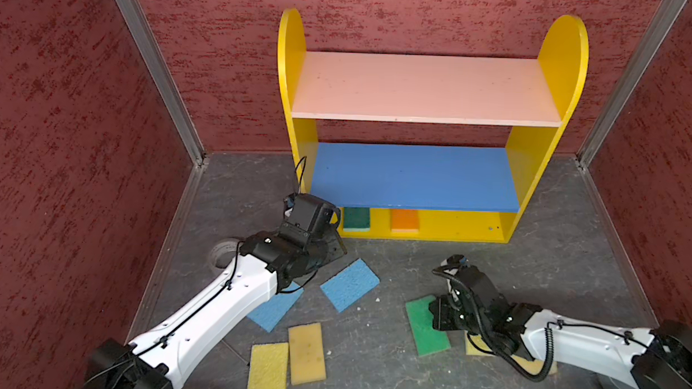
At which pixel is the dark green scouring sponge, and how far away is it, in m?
(356, 219), 1.056 m
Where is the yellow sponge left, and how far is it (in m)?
(267, 388), 0.803 m
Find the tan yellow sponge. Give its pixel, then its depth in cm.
(305, 342), 85.8 cm
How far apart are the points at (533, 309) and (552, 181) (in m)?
0.643
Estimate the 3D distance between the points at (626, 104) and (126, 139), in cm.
126.2
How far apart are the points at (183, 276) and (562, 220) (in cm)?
98.2
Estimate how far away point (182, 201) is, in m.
1.183
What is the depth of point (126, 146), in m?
0.927
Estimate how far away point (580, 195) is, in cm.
115.3
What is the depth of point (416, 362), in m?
0.852
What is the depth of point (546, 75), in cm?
82.1
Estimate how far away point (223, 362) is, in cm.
84.9
